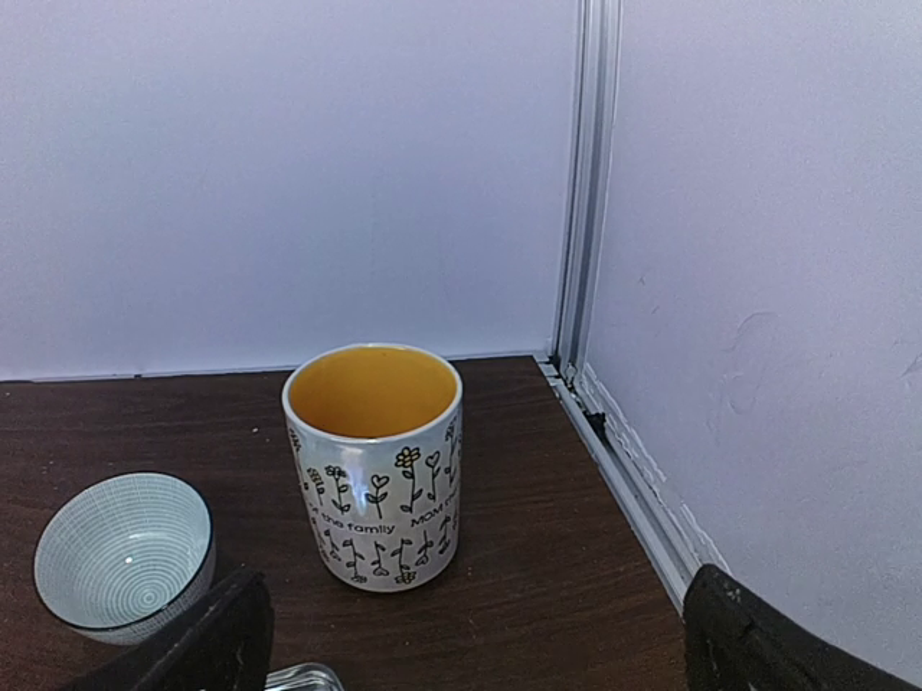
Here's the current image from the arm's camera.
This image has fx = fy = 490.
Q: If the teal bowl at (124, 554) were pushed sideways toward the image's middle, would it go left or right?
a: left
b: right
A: b
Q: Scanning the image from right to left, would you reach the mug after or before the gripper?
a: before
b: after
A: b
